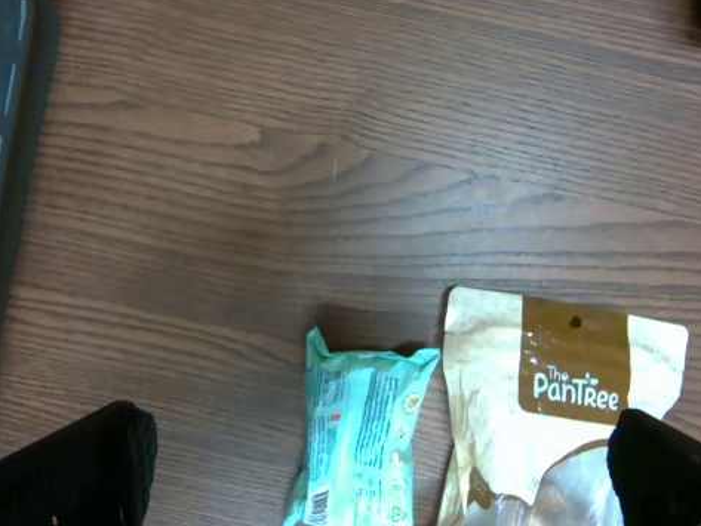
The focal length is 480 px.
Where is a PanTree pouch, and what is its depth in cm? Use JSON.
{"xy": [569, 393], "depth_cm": 27.2}
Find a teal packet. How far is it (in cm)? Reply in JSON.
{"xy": [354, 428], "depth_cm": 27.4}
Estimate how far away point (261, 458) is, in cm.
30.1
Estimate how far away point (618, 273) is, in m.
0.30
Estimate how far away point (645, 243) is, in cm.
29.6
